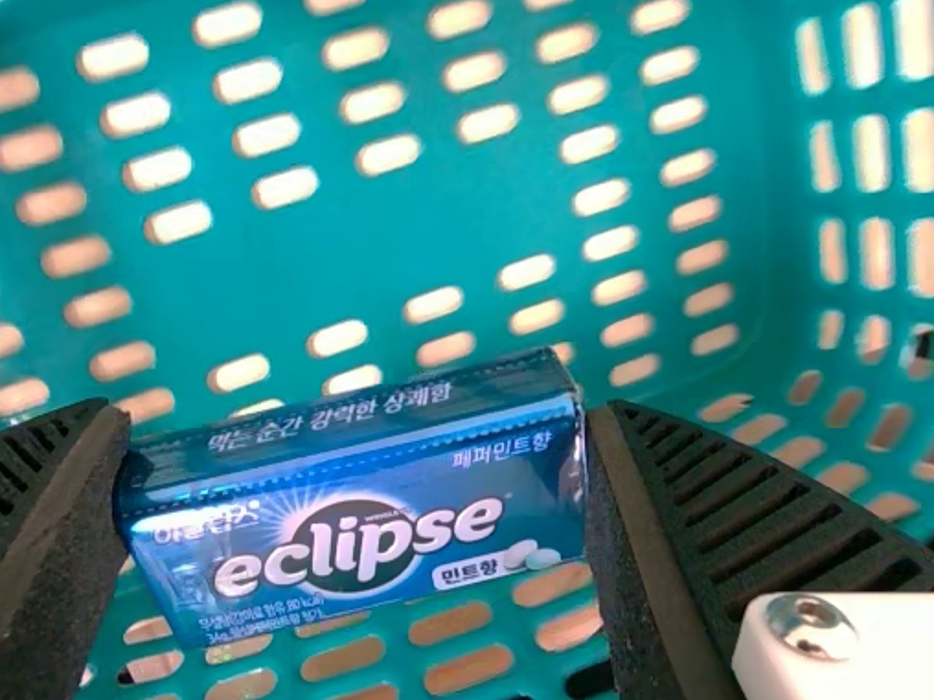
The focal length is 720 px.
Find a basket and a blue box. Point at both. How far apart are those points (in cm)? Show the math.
Basket: at (184, 175), depth ≈ 20.6 cm
Blue box: at (390, 493), depth ≈ 11.3 cm
Gap across the image ≈ 9.6 cm
Depth gap = 20.6 − 11.3 = 9.3 cm
Distance = √(gap across the image² + depth gap²) = √(9.6² + 9.3²) = 13.4 cm
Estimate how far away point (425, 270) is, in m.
0.23
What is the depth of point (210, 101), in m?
0.20
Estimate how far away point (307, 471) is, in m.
0.11
